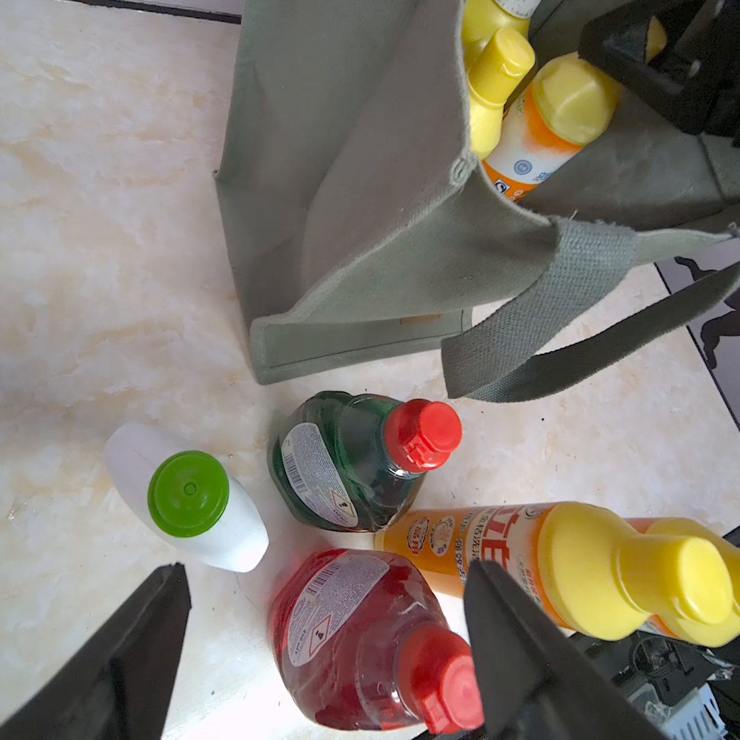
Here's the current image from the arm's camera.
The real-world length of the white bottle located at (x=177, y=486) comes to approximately 8.6 cm.
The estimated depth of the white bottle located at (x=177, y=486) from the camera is 14.3 cm.
